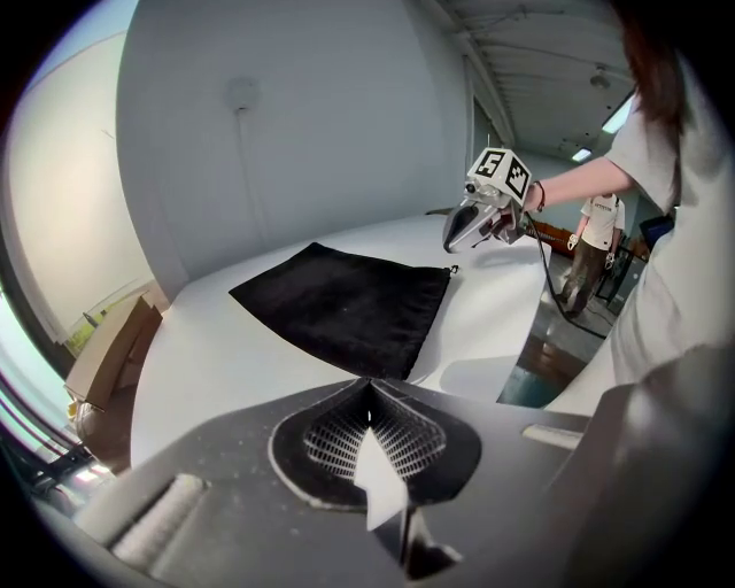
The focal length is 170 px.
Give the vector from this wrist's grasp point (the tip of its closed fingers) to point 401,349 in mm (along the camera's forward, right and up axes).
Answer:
(79, 31, -12)

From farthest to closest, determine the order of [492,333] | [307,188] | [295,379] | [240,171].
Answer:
[307,188], [240,171], [492,333], [295,379]

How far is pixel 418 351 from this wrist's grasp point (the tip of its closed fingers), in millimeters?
92

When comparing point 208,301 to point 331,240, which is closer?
point 208,301

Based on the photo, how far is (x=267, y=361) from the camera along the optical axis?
0.182m

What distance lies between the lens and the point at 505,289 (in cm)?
26.7

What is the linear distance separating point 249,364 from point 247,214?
499 mm

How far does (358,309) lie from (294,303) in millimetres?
104

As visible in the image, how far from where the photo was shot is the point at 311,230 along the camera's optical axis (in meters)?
0.636

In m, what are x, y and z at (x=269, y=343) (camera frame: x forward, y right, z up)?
(0.202, -0.127, -0.068)

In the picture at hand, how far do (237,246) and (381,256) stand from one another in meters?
0.467

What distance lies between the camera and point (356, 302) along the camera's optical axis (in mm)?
258

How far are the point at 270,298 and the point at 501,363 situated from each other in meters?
0.348

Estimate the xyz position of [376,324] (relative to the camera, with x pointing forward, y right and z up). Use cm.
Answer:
(22.2, 1.1, -4.2)

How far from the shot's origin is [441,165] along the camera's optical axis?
107.3cm

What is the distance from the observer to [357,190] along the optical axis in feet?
2.310

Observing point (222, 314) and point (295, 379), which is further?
point (222, 314)

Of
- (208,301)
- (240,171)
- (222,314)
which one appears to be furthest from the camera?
(240,171)

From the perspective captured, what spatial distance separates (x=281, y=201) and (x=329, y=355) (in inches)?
22.16

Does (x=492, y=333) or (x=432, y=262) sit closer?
(x=492, y=333)

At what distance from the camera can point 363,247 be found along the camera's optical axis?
45.9 centimetres

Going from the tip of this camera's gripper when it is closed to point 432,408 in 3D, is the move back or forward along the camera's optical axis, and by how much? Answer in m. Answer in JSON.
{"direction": "back", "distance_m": 0.048}

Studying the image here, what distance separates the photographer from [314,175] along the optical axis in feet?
1.813

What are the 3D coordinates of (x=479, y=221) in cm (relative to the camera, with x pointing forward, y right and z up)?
(24.0, 18.2, 11.5)

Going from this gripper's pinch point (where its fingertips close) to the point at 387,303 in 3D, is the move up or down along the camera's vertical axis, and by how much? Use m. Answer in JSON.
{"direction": "up", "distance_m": 0.036}

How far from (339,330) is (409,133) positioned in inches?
44.22

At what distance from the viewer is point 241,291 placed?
296 mm
